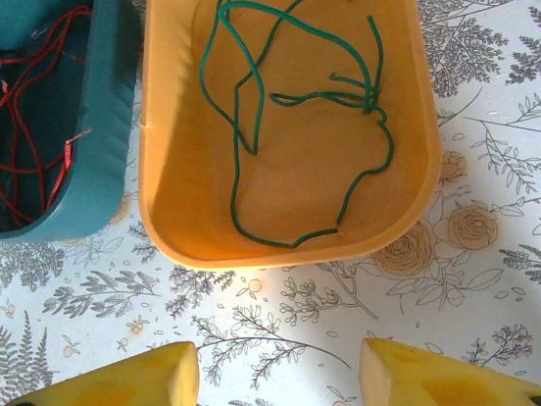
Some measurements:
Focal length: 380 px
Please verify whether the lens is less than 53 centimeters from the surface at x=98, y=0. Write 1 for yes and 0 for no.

1

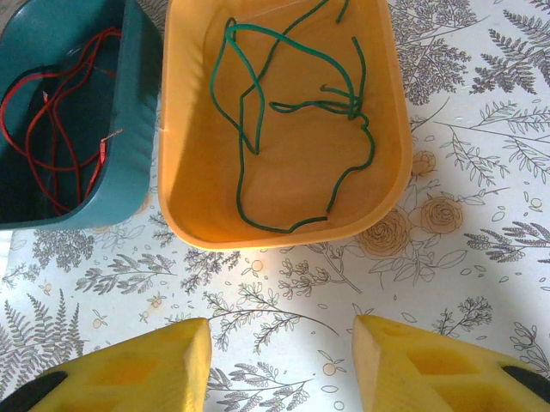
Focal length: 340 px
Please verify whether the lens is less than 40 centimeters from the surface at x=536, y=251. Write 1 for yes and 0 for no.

1

